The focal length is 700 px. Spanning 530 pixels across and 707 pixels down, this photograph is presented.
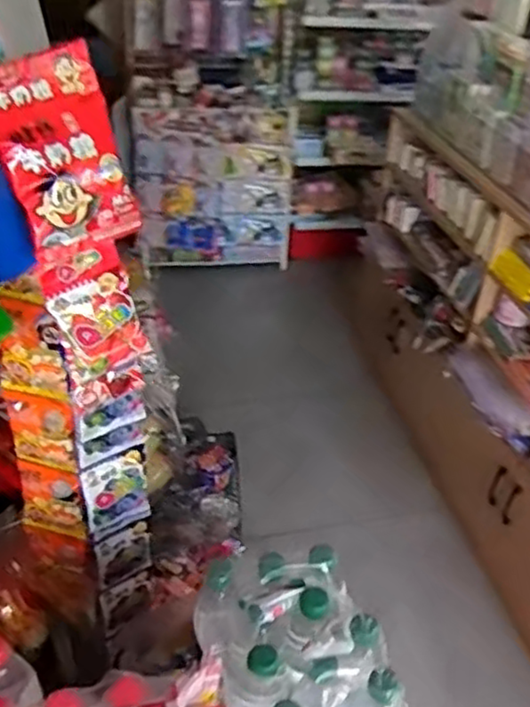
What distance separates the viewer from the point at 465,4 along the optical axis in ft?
6.380

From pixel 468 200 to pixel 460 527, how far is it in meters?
0.894

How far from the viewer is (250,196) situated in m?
2.887

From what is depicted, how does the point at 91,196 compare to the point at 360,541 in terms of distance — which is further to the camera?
the point at 360,541

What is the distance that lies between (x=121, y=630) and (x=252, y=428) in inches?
38.73

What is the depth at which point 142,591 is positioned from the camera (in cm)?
104.5

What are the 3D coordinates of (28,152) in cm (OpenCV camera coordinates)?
(-19.9, -16.8, 61.1)

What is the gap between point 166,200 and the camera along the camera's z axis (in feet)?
8.975

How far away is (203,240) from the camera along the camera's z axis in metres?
2.923

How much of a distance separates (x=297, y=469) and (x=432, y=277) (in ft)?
2.229

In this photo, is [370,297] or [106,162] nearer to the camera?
[106,162]

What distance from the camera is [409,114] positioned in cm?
215.6

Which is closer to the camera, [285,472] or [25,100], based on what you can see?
[25,100]

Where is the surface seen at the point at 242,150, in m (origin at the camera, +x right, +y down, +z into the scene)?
(-0.085, -0.783, 2.787)

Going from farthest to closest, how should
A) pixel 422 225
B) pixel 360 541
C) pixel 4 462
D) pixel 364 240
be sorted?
pixel 364 240, pixel 422 225, pixel 360 541, pixel 4 462

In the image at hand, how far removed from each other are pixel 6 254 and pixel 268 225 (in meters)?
2.342

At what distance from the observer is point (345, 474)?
6.698ft

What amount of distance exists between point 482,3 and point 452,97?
0.251 metres

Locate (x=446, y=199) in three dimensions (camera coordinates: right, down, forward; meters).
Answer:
(0.502, -0.421, 1.947)

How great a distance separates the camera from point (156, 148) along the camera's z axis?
2680 millimetres

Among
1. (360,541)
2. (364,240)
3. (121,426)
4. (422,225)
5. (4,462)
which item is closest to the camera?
(121,426)

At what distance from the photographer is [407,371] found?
217.1 centimetres

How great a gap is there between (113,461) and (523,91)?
1.367m
